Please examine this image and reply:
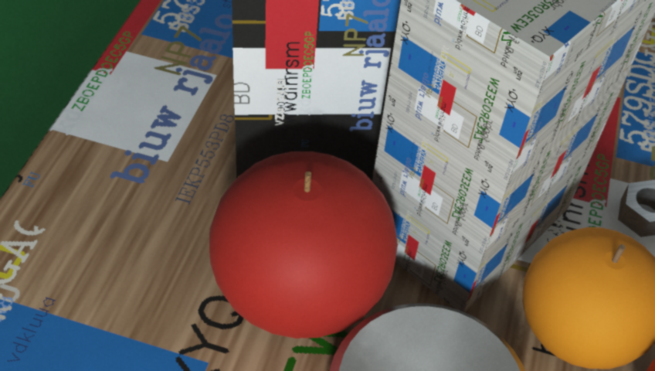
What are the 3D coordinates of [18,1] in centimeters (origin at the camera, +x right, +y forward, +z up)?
(-51.2, 146.6, 30.4)

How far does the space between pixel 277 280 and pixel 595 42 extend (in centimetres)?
15.3

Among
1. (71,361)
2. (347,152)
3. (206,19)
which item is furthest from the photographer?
(206,19)

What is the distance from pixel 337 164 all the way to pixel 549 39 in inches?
4.55

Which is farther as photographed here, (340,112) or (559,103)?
(340,112)

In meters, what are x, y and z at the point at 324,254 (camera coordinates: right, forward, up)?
(-0.001, 0.357, -0.028)

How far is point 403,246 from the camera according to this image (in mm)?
427

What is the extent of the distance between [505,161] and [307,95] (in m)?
0.11

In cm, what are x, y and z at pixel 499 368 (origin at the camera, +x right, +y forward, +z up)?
(7.1, 36.8, -7.6)

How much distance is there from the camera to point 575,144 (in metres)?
0.40

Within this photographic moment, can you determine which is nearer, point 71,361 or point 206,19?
point 71,361

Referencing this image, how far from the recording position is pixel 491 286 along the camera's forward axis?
1.428 ft

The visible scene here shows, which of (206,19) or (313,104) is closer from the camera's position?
(313,104)

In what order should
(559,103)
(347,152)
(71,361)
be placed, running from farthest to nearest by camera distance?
(347,152) → (71,361) → (559,103)

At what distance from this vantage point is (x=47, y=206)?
44.9 cm

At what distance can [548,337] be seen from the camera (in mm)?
386

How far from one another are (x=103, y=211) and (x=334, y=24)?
0.527 feet

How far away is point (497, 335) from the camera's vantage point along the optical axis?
37.9cm

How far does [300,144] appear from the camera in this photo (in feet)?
1.42

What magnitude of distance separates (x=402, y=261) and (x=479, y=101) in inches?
4.90

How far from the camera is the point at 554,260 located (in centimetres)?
38.6

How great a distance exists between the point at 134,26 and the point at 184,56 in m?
0.04

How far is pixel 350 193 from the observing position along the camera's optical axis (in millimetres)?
371
